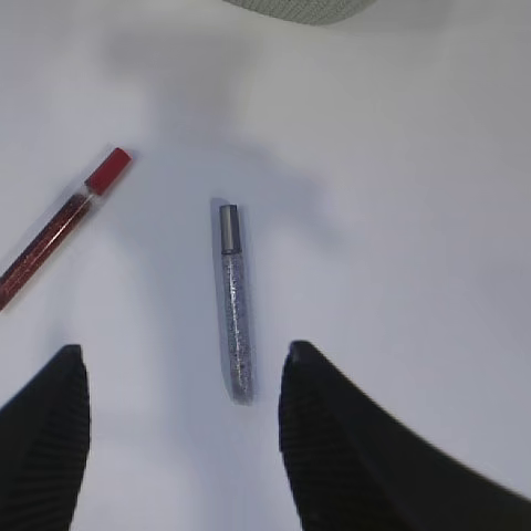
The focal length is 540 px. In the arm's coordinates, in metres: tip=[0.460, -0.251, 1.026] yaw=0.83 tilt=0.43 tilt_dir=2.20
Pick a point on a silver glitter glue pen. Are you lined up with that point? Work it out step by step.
Silver glitter glue pen: at (233, 301)
Going straight down, the gripper lands at: (142, 282)
Gap right in the picture ≈ 0.059 m
Gap up in the picture ≈ -0.013 m
Picture right, in the arm's axes = (cos(yaw), sin(yaw)) = (cos(0.83), sin(0.83)) = (0.675, 0.738)
Picture up, in the arm's axes = (-sin(yaw), cos(yaw)) = (-0.738, 0.675)
Move = gap right * picture right + gap up * picture up = 0.059 * (0.675, 0.738) + (-0.013) * (-0.738, 0.675) = (0.049, 0.035) m
Target = tip + move = (0.460, -0.251) + (0.049, 0.035) = (0.509, -0.216) m
Length of the move = sqrt(0.049^2 + 0.035^2) = 0.060 m
Lined up (within 0.02 m)? 0.060 >= 0.02, so no
